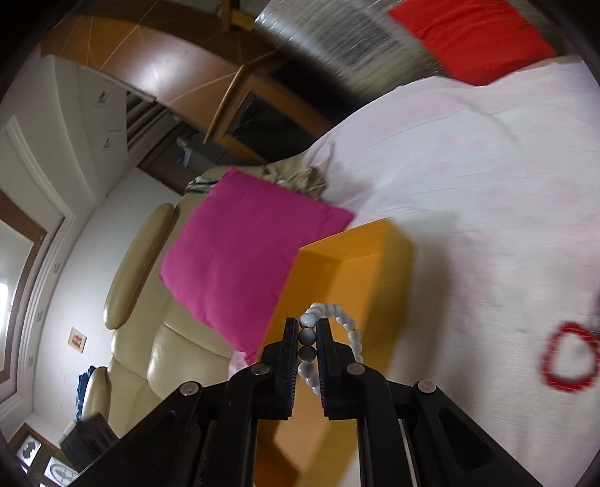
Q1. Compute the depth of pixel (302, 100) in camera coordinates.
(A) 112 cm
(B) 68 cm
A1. (B)

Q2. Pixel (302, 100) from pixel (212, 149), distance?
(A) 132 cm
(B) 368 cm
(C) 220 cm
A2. (B)

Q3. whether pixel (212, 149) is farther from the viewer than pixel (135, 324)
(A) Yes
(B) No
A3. (A)

